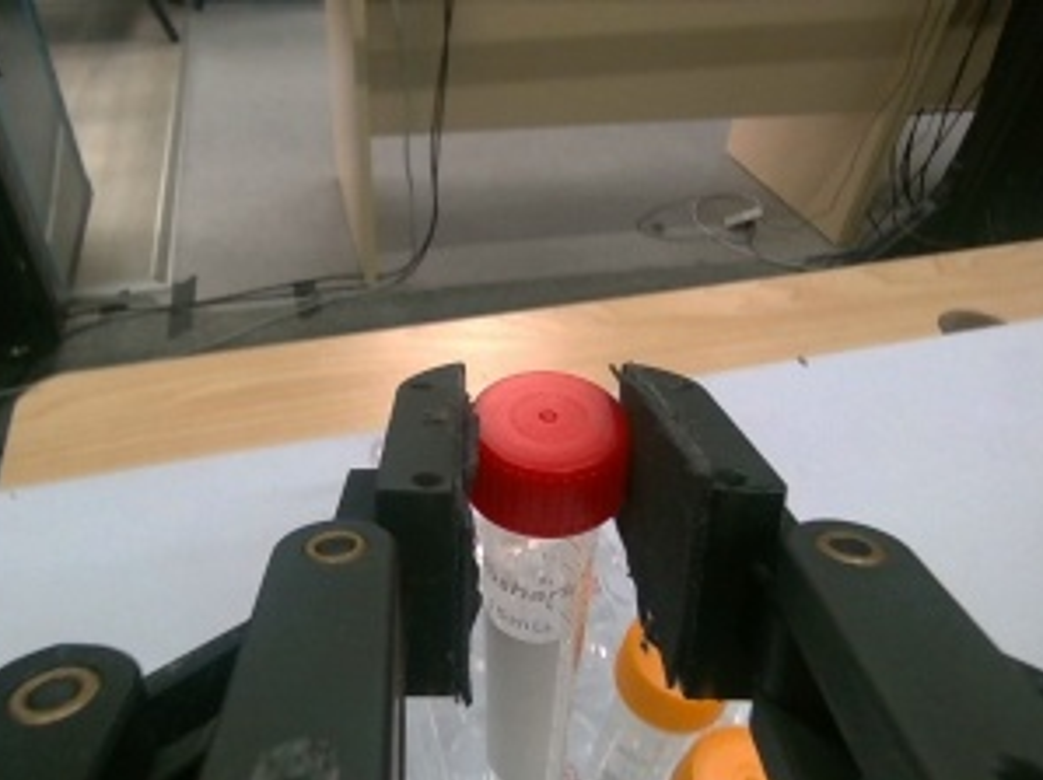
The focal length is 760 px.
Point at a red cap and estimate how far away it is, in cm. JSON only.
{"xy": [554, 428], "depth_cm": 10.0}
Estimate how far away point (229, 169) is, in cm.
206.1
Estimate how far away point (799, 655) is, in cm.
7.3
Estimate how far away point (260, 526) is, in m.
0.306
